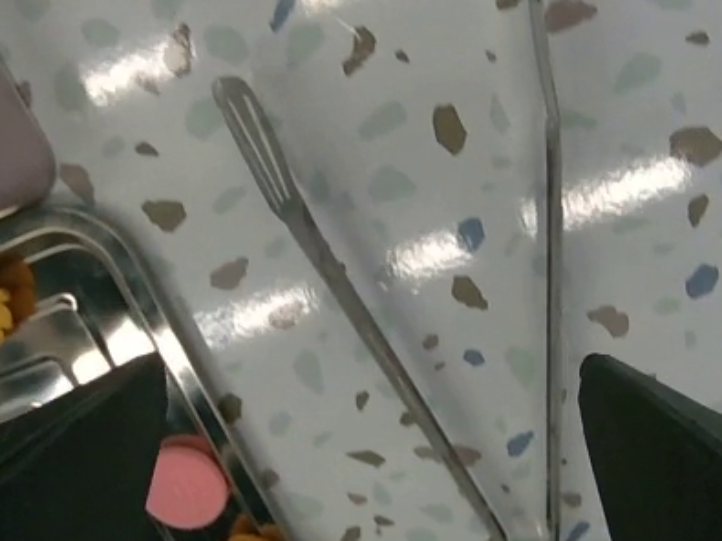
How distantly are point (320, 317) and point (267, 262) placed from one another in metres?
0.034

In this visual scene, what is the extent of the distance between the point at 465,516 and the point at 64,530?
0.278 metres

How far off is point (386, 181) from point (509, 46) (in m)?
0.072

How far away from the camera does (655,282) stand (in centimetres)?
30.3

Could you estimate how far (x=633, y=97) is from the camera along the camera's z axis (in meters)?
0.281

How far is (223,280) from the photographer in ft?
1.066

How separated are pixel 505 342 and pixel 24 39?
0.241 metres

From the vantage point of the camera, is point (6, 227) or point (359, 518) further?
point (359, 518)

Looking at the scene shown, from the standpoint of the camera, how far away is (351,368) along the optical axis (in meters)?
0.332

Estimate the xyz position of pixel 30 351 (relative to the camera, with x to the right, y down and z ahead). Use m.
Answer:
(-0.159, 0.039, 0.347)

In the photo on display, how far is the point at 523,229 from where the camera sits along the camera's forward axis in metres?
0.302

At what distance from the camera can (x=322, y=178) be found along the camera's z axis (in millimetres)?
305

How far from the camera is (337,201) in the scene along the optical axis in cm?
30.7

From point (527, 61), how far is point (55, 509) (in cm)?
24.1

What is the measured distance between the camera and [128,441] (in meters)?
0.128

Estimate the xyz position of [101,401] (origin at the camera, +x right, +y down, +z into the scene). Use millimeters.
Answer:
(-42, 21, 116)

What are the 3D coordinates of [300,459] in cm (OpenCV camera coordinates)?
(-2.9, 9.2, 35.0)

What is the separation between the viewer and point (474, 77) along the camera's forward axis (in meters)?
0.285

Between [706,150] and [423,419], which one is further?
[423,419]

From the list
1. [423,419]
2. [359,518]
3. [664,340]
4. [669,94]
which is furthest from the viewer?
[359,518]

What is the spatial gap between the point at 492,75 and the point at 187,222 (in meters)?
0.144

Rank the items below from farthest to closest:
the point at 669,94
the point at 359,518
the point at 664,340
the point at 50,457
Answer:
the point at 359,518
the point at 664,340
the point at 669,94
the point at 50,457

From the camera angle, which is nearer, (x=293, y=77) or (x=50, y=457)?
(x=50, y=457)
